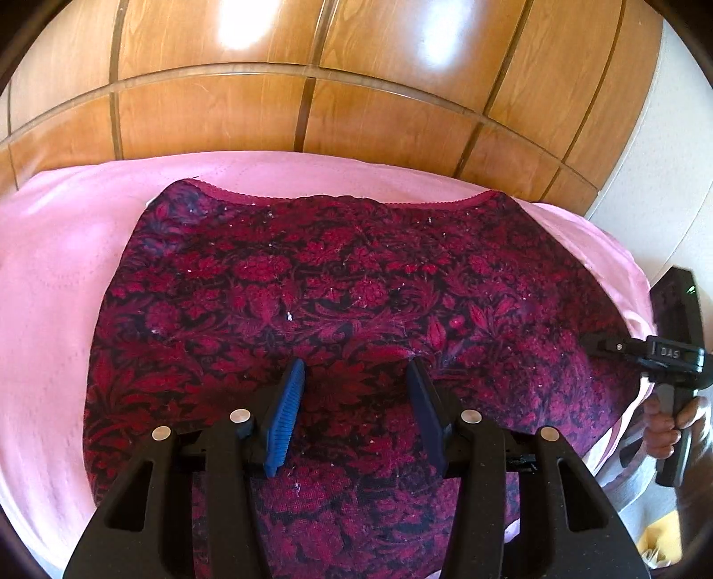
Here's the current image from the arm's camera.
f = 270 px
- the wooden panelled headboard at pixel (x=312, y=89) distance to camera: 39 cm.
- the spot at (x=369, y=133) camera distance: 48 cm.
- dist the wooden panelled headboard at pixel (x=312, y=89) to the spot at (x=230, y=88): 15 cm.
